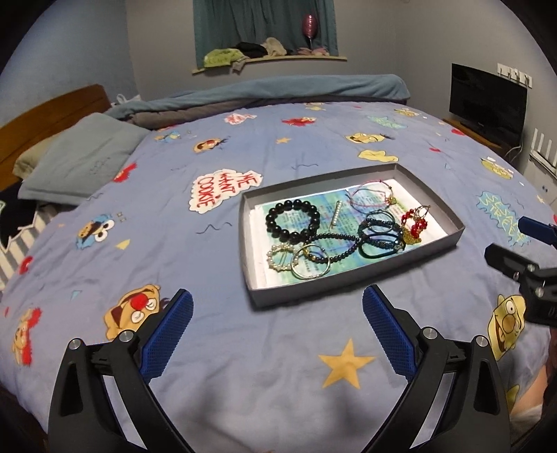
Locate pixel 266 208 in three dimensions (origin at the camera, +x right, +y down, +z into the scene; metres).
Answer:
(-0.019, -0.035, 0.347)

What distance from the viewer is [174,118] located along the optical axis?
928 mm

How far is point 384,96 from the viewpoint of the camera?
95.6 cm

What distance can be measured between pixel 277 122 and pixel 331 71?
1.757 m

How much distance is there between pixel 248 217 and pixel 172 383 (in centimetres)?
25.1

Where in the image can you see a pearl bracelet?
[279, 257]

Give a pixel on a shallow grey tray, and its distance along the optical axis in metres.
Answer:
(352, 279), 0.213 metres

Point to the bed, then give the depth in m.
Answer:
[279,366], 0.170 m

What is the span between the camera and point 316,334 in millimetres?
189

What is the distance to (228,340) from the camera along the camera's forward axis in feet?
0.632

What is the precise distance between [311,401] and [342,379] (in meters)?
0.035

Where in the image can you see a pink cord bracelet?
(371, 192)

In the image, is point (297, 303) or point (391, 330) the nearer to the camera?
point (391, 330)

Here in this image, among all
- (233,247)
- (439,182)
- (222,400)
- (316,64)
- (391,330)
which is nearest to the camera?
(391,330)

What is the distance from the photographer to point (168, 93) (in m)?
1.685

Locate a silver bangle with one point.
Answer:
(311, 266)

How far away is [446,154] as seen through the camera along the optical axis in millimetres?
445

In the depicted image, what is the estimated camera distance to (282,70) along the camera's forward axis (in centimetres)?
175.3

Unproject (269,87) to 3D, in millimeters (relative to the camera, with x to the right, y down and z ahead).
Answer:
(-45, -762, 967)

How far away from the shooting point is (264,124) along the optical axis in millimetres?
730

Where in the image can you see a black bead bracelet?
[292,220]

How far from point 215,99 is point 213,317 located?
1.100 m

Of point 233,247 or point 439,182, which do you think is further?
point 439,182
